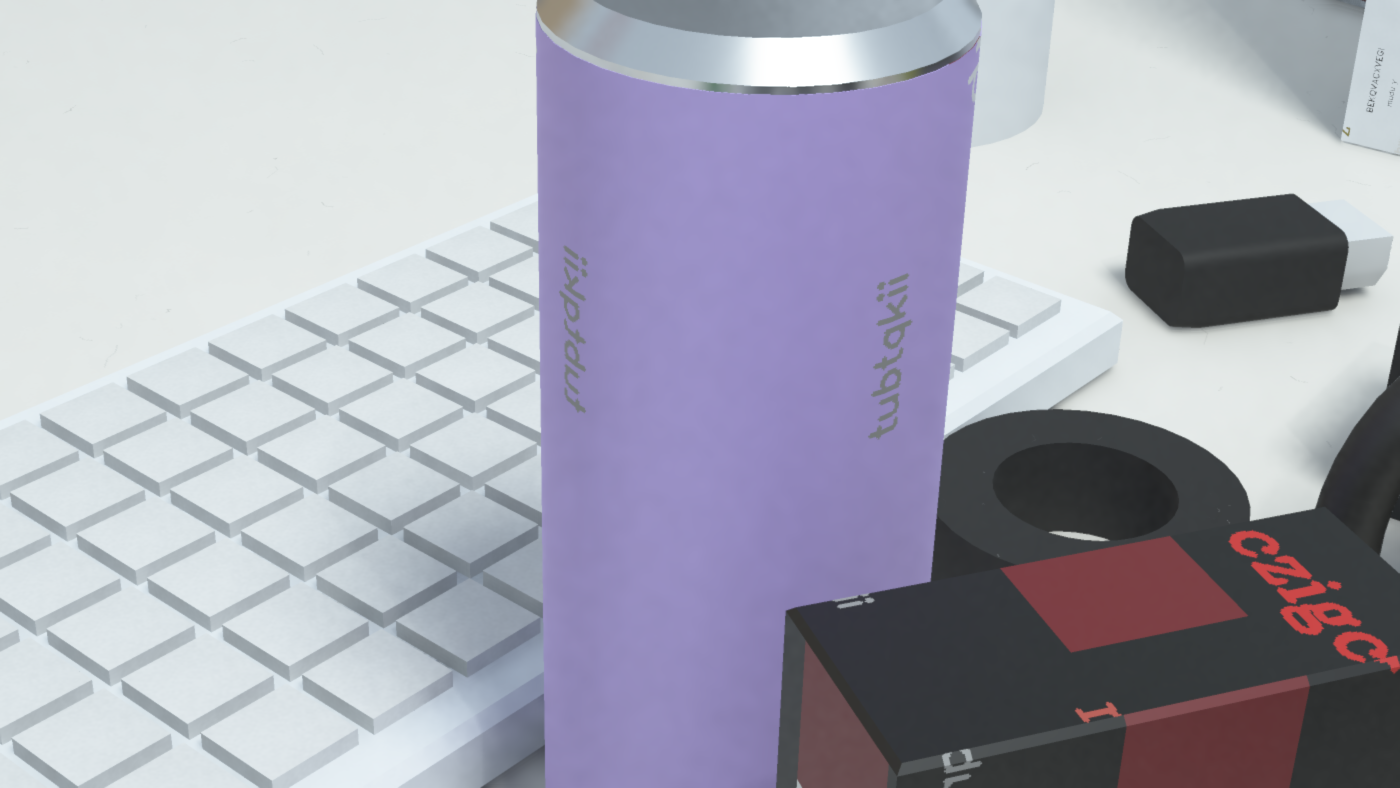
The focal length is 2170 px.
**Quick sanity check: the spot at (605, 502) more than 0.5 m out from the camera? Answer yes or no.**
No.

**Quick sanity check: the plug near (1252, 259) more than 0.2 m out from the camera? Answer yes or no.**
Yes.

**Quick sanity check: the spot at (531, 222) more than 0.2 m out from the camera? Answer yes or no.**
Yes.

**Quick sanity check: the spot at (350, 731) more than 0.61 m out from the camera? Answer yes or no.**
No.

